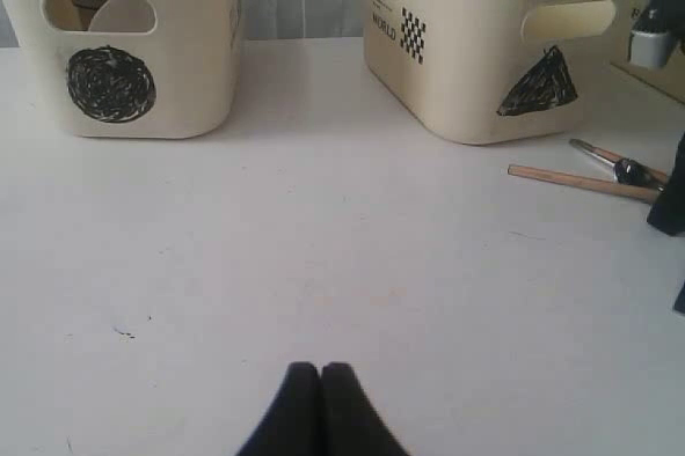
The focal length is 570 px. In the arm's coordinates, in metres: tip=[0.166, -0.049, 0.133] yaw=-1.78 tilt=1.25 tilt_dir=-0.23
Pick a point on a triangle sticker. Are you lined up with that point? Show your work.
Triangle sticker: pixel (538, 82)
Spot straight below the gripper: below the picture
Error right in the picture ~ 0.181 m
Error up in the picture ~ 0.360 m
Picture right, in the arm's axes = (cos(yaw), sin(yaw)) = (cos(-1.78), sin(-1.78)) = (-0.208, -0.978)
Picture up, in the arm's axes = (-sin(yaw), cos(yaw)) = (0.978, -0.208)
Move = error right * picture right + error up * picture up = 0.181 * (-0.208, -0.978) + 0.360 * (0.978, -0.208) = (0.314, -0.252) m
New position = tip + move = (0.166, -0.049) + (0.314, -0.252) = (0.480, -0.301) m
Length of the move = sqrt(0.314**2 + (-0.252)**2) = 0.403 m
Lined up (within 0.02 m)? 0.403 >= 0.02, so no
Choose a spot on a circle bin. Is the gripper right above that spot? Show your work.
Circle bin: pixel (176, 68)
Spot straight below the gripper: below the picture
Error right in the picture ~ -0.100 m
Error up in the picture ~ 0.354 m
Picture right, in the arm's axes = (cos(yaw), sin(yaw)) = (cos(-1.78), sin(-1.78)) = (-0.208, -0.978)
Picture up, in the arm's axes = (-sin(yaw), cos(yaw)) = (0.978, -0.208)
Move = error right * picture right + error up * picture up = -0.100 * (-0.208, -0.978) + 0.354 * (0.978, -0.208) = (0.367, 0.024) m
New position = tip + move = (0.166, -0.049) + (0.367, 0.024) = (0.533, -0.025) m
Length of the move = sqrt(0.367**2 + 0.024**2) = 0.368 m
Lined up (within 0.02 m)? 0.368 >= 0.02, so no
